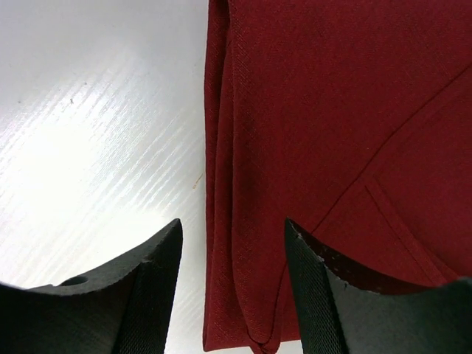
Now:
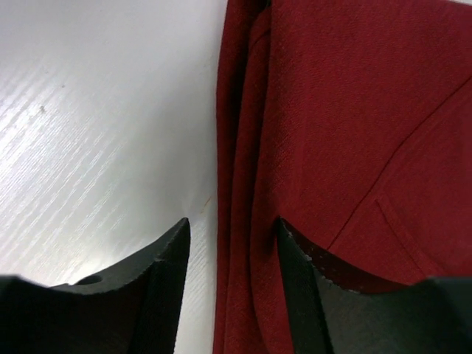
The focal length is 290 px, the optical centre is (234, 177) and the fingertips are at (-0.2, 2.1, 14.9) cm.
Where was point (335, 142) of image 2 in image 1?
[316, 132]
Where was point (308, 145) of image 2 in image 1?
[287, 134]
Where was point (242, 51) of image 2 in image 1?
[224, 52]
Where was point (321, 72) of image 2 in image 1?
[290, 67]
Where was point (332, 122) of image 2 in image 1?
[310, 111]
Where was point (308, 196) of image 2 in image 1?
[292, 181]
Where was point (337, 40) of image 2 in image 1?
[303, 37]
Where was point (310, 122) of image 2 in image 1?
[285, 111]
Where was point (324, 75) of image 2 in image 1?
[294, 69]
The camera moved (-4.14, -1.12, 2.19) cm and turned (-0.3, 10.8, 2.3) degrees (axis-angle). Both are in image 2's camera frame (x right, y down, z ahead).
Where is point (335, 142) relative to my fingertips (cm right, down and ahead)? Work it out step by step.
In image 1: (316, 132)
Lens distortion: small
With the camera's turn undone = (316, 132) rotated by (0.3, -10.8, -2.3) degrees = (258, 130)
Shift in x = 258 - 335 = -77 px
Pixels from centre = 258 - 234 = 24 px
Depth = (focal length * move right - pixels from centre * move ahead) / shift = (290 * (-4.14) - 24 * 2.19) / (-77) = (-1200.6 - 52.56) / (-77) = -1253.16 / (-77) = 16.3 cm
Right of the camera = (x - centre x) * depth / focal length = (335 - 234) * 16.3 / 290 = 5.7 cm
Down from the camera = (y - centre y) * depth / focal length = (142 - 177) * 16.3 / 290 = -2.0 cm
Offset = (right, down, depth) - fingertips = (5.7, -2.0, 16.3) - (-0.2, 2.1, 14.9) = (5.9, -4.1, 1.4) cm
Is that point where the fingertips would close? no
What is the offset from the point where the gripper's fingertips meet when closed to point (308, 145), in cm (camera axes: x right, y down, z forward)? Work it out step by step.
In image 1: (287, 134)
Lens distortion: small
With the camera's turn undone = (287, 134) rotated by (0.3, -10.8, -2.3) degrees = (230, 132)
Shift in x = 230 - 308 = -78 px
Pixels from centre = 230 - 234 = -4 px
Depth = (focal length * move right - pixels from centre * move ahead) / shift = (290 * (-4.14) - (-4) * 2.19) / (-78) = (-1200.6 - (-8.76)) / (-78) = -1191.84 / (-78) = 15.3 cm
Right of the camera = (x - centre x) * depth / focal length = (308 - 234) * 15.3 / 290 = 3.9 cm
Down from the camera = (y - centre y) * depth / focal length = (145 - 177) * 15.3 / 290 = -1.7 cm
Offset = (right, down, depth) - fingertips = (3.9, -1.7, 15.3) - (-0.2, 2.1, 14.9) = (4.1, -3.8, 0.4) cm
Is that point where the fingertips would close? no
